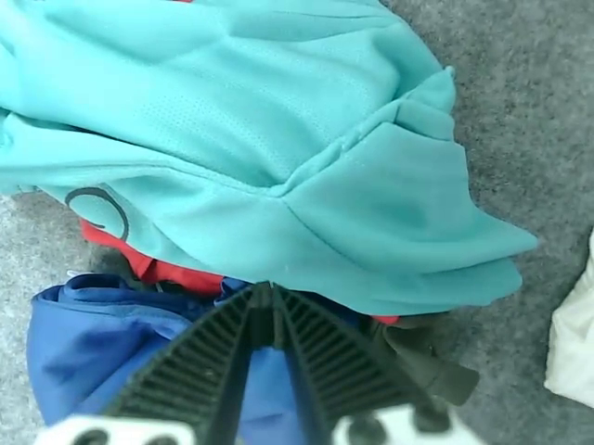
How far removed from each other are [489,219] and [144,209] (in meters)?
0.16

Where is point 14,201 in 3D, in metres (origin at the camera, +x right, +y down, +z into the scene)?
(-0.166, -0.013, 0.248)

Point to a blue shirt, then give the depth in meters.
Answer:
(102, 343), 0.204 meters

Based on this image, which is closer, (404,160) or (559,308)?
(404,160)

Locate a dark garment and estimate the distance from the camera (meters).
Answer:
(427, 371), 0.210 meters

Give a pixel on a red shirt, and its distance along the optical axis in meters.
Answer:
(157,268), 0.215 meters

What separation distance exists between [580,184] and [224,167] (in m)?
0.21

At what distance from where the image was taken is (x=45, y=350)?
0.19 meters

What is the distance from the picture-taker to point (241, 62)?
155mm

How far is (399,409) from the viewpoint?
3.09 inches

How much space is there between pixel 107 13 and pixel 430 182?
133 millimetres

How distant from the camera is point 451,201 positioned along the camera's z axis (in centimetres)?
18.7

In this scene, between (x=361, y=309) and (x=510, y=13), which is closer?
(x=361, y=309)

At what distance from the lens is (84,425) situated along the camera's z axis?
0.239 feet

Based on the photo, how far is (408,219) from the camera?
0.16m

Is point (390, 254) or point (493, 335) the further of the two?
point (493, 335)

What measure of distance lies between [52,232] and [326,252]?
7.30 inches

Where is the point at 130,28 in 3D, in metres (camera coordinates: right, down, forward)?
(-0.060, -0.072, 0.154)

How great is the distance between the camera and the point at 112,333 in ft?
0.66

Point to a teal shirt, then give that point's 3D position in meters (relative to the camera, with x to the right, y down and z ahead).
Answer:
(260,120), at (-0.012, -0.036, 0.146)

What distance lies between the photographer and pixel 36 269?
252mm
